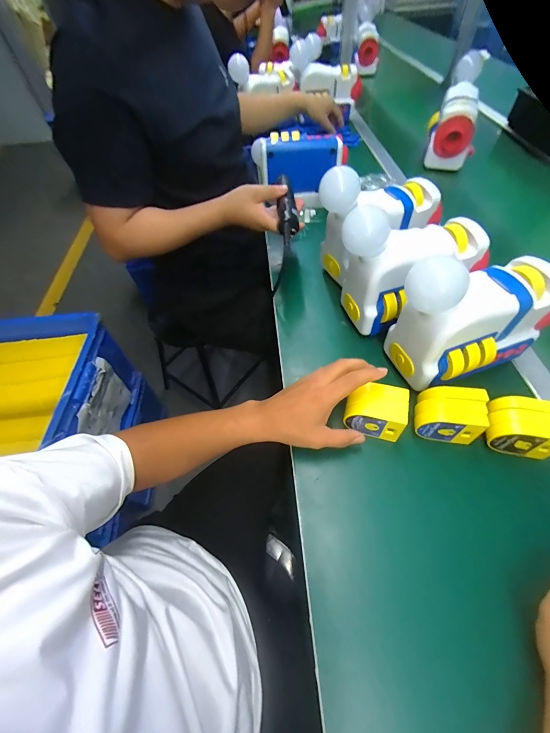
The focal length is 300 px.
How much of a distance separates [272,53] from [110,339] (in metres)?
1.36

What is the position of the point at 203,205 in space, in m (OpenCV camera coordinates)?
(-0.133, -0.301, 0.555)

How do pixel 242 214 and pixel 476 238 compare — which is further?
pixel 242 214

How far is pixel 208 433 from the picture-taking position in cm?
39.4

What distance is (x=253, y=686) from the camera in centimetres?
36.0

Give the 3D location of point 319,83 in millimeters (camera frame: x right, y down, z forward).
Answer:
(144, -909, 957)

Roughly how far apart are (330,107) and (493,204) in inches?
26.23

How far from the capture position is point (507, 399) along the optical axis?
371 mm

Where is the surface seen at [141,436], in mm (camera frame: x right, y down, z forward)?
(-182, 95, 406)

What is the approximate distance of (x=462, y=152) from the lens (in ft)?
2.48

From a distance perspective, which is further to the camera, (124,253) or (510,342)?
(124,253)

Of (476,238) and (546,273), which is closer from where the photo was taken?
(546,273)

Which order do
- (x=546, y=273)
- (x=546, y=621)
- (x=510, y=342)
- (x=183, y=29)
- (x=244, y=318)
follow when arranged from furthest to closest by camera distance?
(x=244, y=318) > (x=183, y=29) > (x=510, y=342) > (x=546, y=273) > (x=546, y=621)

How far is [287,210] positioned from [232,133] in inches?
11.40

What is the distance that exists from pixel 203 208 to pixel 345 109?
2.667 ft

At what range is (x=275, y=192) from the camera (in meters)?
0.54

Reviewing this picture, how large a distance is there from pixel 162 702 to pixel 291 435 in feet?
0.84

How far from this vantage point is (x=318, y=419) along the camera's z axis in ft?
1.16

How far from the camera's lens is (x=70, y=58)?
0.45 meters

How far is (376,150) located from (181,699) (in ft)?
4.53

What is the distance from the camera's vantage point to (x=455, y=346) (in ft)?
1.20

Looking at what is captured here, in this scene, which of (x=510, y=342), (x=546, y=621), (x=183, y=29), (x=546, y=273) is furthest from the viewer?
(x=183, y=29)

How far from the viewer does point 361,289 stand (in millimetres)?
451
